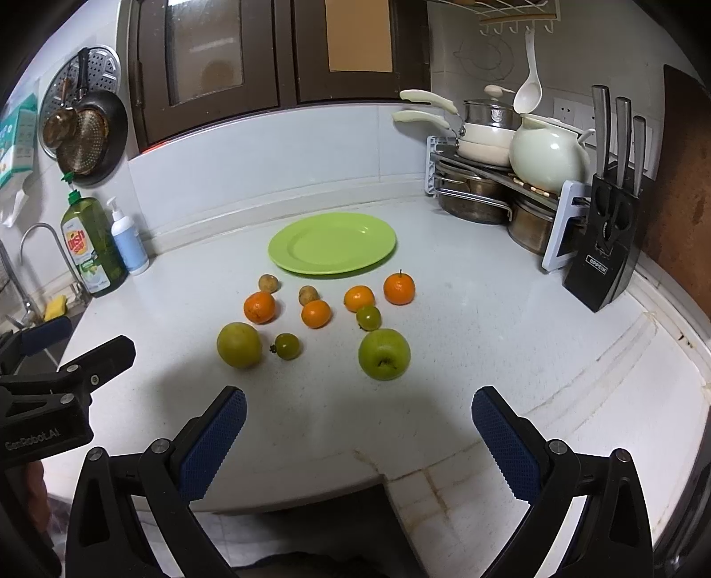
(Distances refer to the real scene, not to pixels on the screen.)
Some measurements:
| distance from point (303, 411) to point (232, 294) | 23.7 centimetres |
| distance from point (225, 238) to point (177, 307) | 23.7 centimetres |
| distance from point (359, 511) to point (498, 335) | 25.0 centimetres |
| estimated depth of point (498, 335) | 30.5 centimetres |
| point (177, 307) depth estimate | 37.3 centimetres |
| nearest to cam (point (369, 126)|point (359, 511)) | point (359, 511) |
